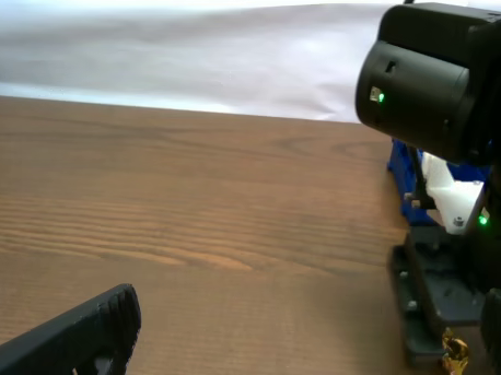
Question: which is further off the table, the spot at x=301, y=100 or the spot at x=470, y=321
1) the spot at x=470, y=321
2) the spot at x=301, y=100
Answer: 1) the spot at x=470, y=321

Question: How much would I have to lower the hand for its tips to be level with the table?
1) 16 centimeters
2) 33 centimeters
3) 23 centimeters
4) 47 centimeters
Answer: 1) 16 centimeters

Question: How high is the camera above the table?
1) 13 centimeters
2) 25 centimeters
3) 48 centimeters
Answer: 2) 25 centimeters

